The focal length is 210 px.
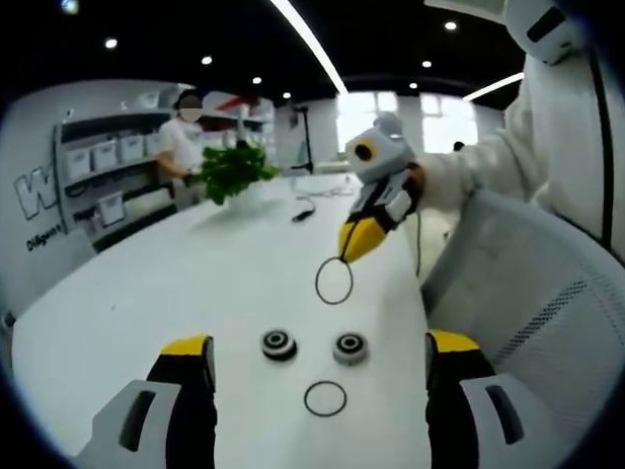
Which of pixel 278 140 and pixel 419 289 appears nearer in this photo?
pixel 419 289

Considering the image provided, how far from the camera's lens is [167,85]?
202.0 cm

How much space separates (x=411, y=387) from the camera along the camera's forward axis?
0.17 m

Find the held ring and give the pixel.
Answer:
(334, 281)

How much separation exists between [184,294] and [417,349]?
1.344ft

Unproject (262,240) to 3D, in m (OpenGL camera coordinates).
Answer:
(-0.137, -0.017, -0.583)

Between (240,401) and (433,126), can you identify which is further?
(433,126)

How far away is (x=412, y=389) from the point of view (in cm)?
16.5

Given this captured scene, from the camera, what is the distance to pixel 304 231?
0.62 metres

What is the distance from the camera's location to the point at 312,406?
16.6 centimetres

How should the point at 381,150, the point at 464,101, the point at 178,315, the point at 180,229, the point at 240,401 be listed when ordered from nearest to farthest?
1. the point at 240,401
2. the point at 381,150
3. the point at 178,315
4. the point at 180,229
5. the point at 464,101

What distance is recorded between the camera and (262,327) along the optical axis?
28.2 cm

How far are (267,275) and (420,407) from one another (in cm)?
35.0

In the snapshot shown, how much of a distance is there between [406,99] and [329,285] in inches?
214.93

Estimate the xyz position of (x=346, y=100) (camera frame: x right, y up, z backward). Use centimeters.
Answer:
(82.1, 325.8, -447.8)

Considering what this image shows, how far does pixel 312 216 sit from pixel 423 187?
511mm

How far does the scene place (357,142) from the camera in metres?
0.24

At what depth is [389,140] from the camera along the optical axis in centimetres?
22.7

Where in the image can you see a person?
(180, 141)
